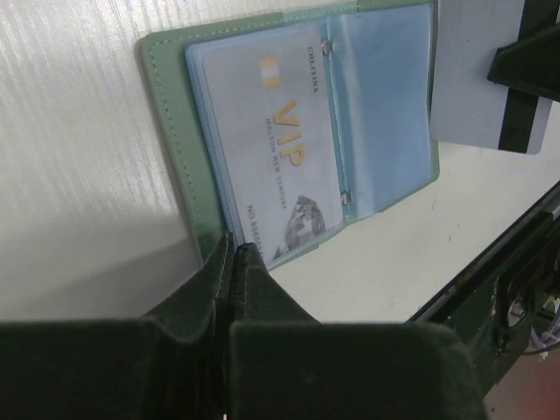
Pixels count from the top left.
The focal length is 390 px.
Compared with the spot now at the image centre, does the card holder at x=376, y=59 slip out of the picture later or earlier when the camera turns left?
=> earlier
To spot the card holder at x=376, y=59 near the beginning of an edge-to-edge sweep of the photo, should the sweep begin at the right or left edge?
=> right
